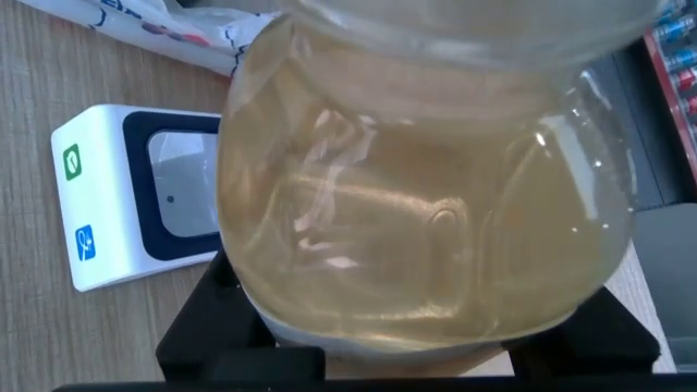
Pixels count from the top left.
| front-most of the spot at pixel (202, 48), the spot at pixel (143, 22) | the spot at pixel (143, 22) |
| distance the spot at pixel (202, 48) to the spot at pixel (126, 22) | 56 millimeters |
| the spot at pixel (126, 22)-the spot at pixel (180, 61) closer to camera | the spot at pixel (126, 22) |
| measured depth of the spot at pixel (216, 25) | 285 millimeters |
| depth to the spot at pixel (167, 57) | 286 millimeters |
